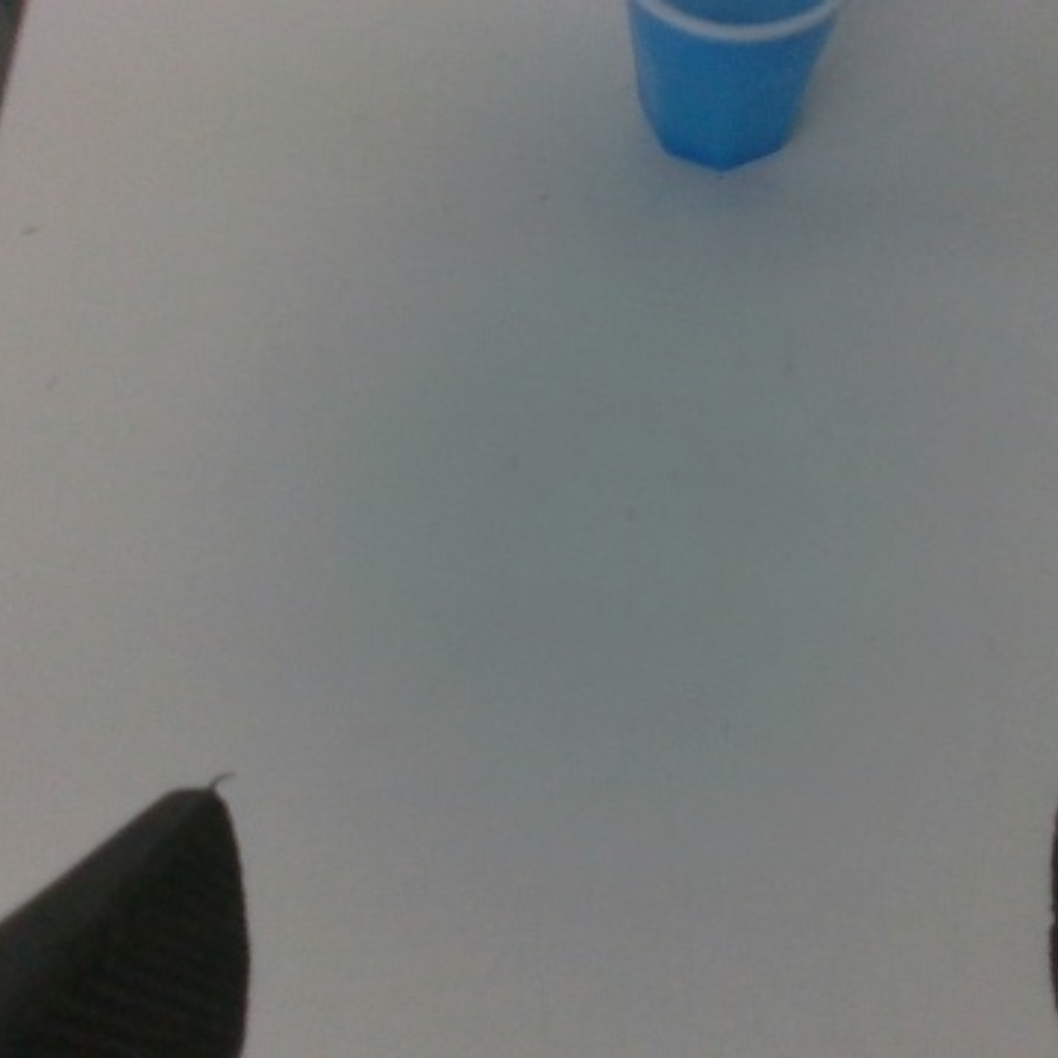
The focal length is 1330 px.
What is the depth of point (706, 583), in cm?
36.6
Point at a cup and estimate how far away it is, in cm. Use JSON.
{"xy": [730, 72], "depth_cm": 34.8}
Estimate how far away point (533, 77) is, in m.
0.418
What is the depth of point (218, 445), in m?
0.382
